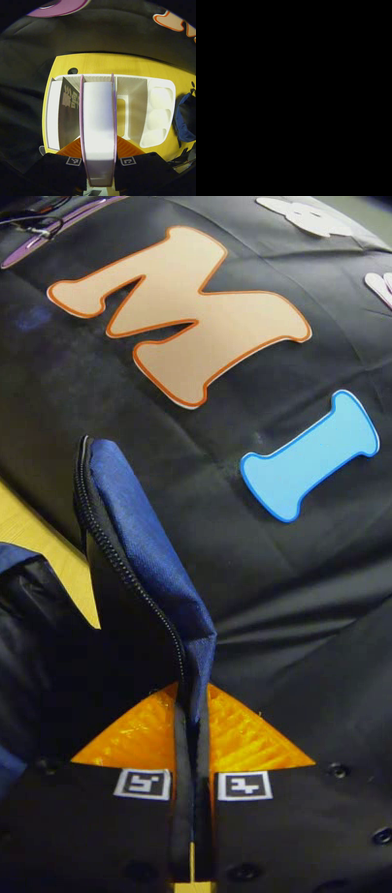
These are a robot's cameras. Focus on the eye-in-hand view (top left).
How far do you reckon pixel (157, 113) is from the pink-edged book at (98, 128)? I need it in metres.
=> 0.219m
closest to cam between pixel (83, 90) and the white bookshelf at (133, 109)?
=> pixel (83, 90)
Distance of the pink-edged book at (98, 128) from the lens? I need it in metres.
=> 0.078m
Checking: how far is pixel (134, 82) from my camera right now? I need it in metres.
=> 0.234m
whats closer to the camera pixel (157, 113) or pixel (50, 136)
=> pixel (50, 136)
